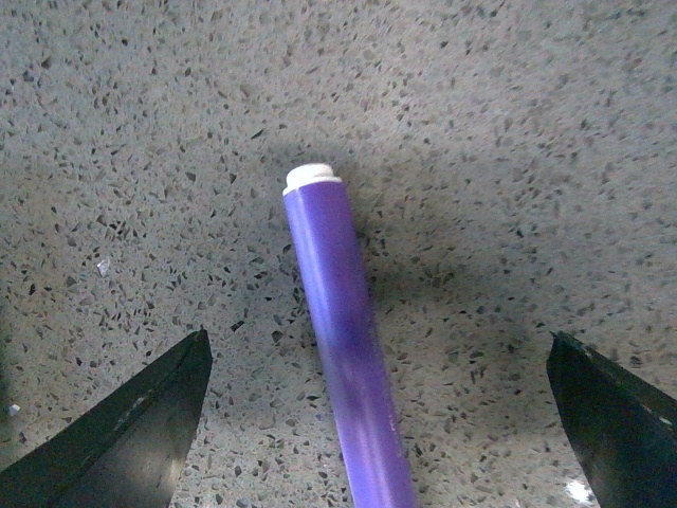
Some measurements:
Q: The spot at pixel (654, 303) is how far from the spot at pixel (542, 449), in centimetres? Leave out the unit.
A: 4.9
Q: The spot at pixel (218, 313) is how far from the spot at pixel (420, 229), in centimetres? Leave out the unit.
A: 6.0
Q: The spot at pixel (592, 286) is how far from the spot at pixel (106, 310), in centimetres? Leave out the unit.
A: 13.3
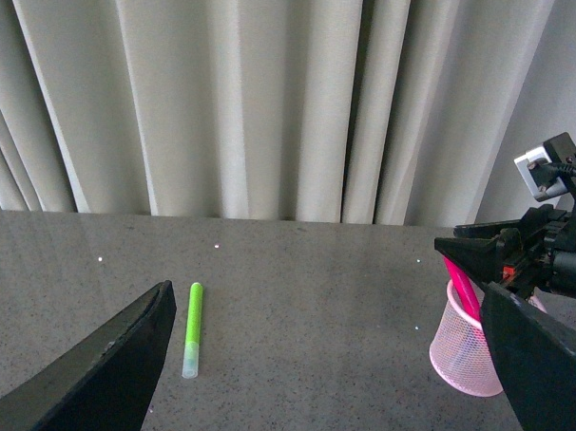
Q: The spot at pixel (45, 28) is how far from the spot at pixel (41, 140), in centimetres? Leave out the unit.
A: 17.3
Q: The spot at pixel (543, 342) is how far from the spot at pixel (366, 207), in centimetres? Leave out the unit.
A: 58.6
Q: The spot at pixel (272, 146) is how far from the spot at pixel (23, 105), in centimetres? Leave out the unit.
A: 36.9
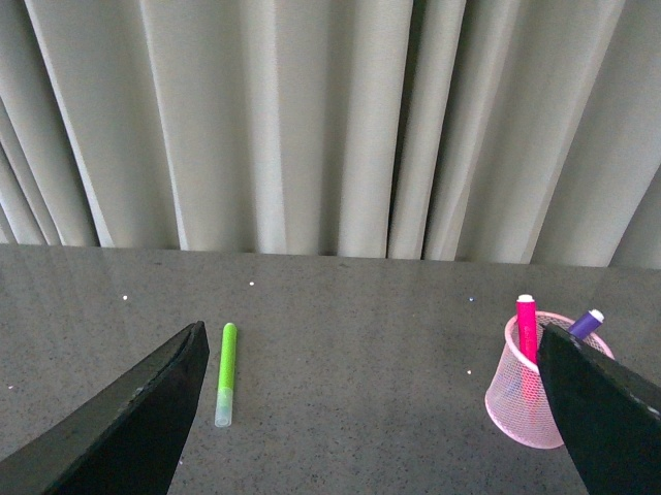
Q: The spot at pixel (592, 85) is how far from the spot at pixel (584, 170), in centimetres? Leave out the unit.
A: 14.7
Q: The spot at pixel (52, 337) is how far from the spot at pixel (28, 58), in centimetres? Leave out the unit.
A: 34.4
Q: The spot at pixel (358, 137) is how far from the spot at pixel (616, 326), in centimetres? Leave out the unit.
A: 43.2
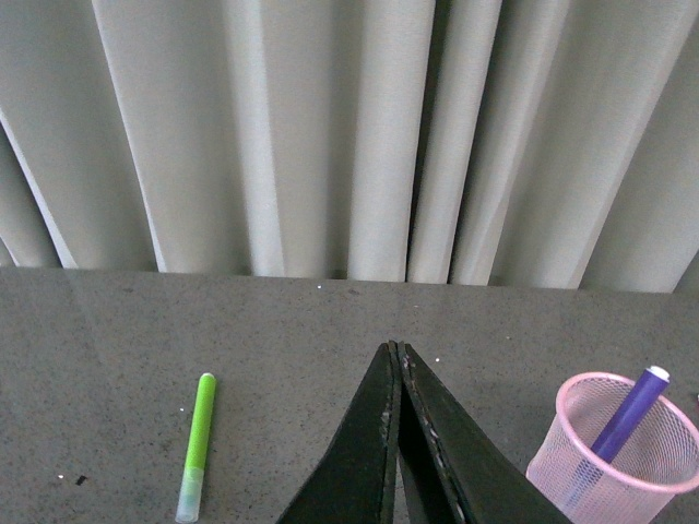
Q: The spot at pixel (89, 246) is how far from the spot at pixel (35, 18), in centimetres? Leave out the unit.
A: 26.1
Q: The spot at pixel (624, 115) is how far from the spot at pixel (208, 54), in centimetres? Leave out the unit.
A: 44.3
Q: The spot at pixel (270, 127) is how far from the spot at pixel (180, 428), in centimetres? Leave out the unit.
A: 30.5
